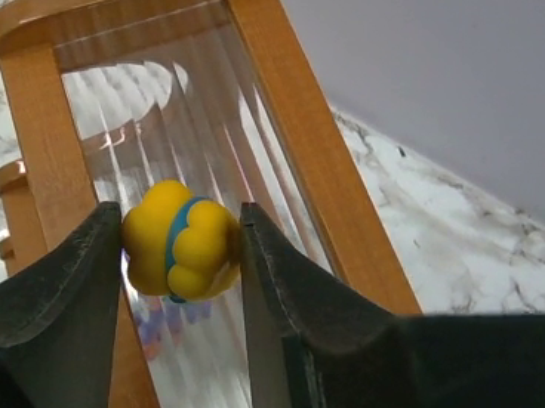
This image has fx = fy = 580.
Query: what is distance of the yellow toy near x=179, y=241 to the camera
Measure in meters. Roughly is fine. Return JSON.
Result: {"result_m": 0.13}
